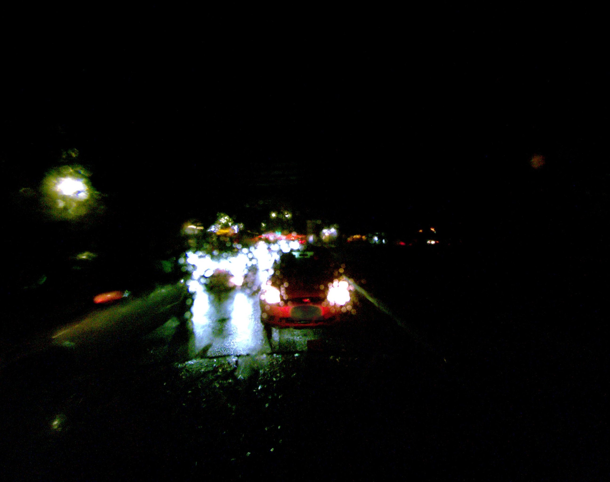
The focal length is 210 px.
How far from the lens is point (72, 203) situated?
36.3 ft

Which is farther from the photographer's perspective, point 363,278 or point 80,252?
point 80,252

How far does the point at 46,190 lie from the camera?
989 centimetres

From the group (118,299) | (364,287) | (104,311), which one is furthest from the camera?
(364,287)

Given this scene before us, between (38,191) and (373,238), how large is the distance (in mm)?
62558

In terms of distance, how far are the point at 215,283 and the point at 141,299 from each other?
16.6 feet

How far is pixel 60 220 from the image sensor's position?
1047 cm

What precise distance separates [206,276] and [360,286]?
5586 millimetres

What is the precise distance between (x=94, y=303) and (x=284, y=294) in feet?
8.02

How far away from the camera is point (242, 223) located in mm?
74185

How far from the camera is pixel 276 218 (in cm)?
7935

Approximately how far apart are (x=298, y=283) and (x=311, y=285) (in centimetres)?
25

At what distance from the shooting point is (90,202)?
11967 millimetres

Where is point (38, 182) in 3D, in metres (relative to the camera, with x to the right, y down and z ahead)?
(-12.01, -2.70, 9.61)

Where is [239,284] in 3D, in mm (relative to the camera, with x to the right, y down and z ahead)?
(-2575, 1594, 8330)

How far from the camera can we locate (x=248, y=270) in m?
9.23

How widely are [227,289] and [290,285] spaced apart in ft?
16.4

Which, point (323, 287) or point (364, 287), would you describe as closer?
point (323, 287)

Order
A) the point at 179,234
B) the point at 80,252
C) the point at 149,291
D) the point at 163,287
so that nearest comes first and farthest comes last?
the point at 149,291 → the point at 163,287 → the point at 80,252 → the point at 179,234

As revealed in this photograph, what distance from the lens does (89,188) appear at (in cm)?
1319

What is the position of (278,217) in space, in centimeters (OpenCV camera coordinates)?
(-1020, -975, 7983)

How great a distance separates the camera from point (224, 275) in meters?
8.09

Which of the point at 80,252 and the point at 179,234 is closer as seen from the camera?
the point at 80,252
